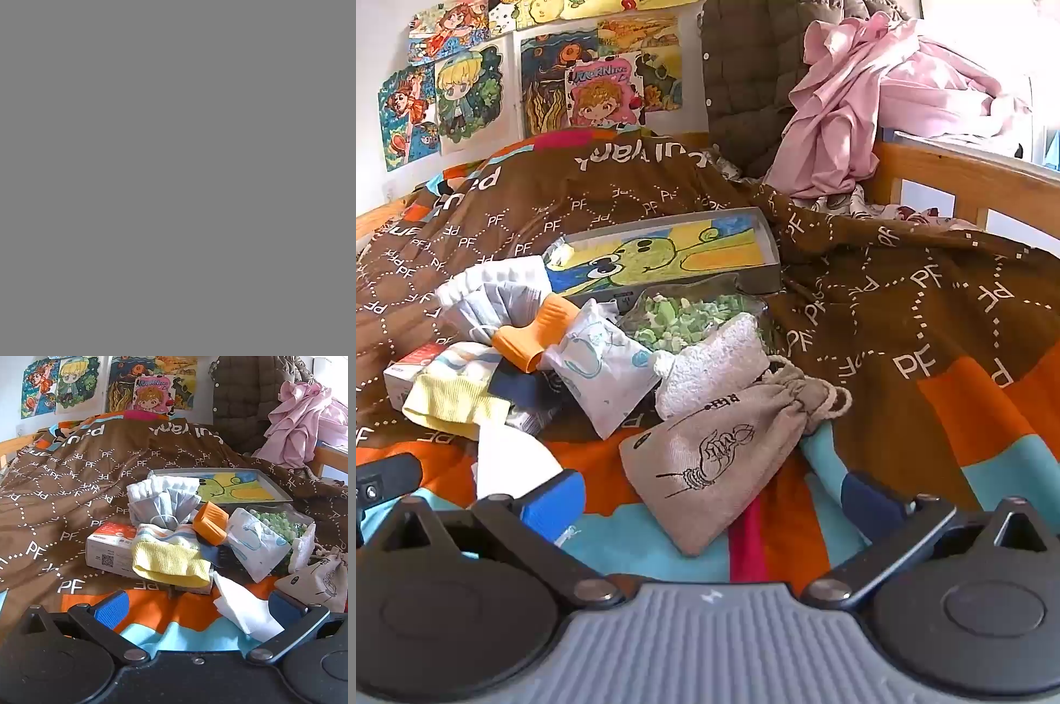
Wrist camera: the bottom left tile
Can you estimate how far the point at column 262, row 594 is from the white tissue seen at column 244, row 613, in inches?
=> About 3.2 in.
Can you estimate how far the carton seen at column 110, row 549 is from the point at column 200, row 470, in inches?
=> About 19.0 in.
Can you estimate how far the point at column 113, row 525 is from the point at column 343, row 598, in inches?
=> About 14.4 in.
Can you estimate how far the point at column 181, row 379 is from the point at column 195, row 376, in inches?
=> About 3.7 in.
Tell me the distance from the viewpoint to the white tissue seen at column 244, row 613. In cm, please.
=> That's 20.6 cm.
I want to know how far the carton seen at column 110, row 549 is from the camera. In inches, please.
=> 11.4 in, roughly.
